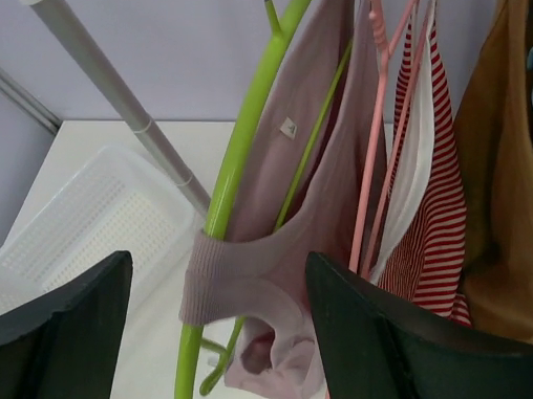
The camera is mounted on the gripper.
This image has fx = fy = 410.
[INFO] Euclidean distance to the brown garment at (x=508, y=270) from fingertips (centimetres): 31.6
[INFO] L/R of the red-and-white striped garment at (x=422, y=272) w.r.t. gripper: right
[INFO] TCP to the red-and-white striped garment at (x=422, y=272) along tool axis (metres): 0.158
